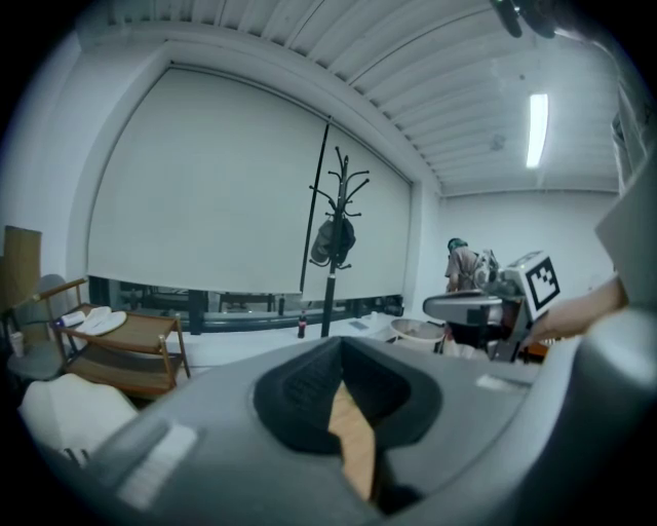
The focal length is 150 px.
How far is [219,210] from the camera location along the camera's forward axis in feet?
2.901

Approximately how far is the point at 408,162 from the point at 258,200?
2.038 metres

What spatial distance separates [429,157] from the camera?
1.984m

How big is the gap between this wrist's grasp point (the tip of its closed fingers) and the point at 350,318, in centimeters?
182.5

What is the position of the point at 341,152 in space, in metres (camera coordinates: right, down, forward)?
(0.064, -1.126, 1.456)

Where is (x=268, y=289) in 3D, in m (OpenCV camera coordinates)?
(-0.516, 0.238, 1.130)

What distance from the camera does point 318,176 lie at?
52.20 inches

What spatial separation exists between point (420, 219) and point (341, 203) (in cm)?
189.1

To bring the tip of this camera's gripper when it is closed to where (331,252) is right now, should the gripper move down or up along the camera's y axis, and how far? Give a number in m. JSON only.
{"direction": "up", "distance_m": 0.090}

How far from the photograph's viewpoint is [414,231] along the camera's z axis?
2.275m

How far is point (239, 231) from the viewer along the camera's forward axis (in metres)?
0.984

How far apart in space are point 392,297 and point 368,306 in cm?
40.9

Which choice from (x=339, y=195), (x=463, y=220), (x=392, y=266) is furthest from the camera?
(x=463, y=220)

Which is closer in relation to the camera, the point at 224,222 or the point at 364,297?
the point at 224,222

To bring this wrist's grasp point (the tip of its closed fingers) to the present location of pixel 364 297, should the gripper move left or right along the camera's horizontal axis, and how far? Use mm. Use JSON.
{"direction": "right", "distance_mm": 343}

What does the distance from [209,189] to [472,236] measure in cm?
372.4

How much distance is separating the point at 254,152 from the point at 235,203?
438mm

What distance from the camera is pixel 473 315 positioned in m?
0.147

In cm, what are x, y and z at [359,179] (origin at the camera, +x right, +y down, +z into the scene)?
(27.8, -89.9, 163.1)

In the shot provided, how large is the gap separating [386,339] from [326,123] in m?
2.589

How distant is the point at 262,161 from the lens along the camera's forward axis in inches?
40.17

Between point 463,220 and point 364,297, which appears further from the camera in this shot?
point 463,220

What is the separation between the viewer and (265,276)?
1113 millimetres

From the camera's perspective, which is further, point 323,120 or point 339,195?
point 323,120

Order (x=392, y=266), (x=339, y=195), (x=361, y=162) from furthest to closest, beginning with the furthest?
(x=392, y=266)
(x=361, y=162)
(x=339, y=195)

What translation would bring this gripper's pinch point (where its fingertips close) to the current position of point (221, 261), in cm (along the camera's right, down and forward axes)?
(-78.6, -3.3, 80.8)

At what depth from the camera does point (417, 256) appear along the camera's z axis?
2207mm
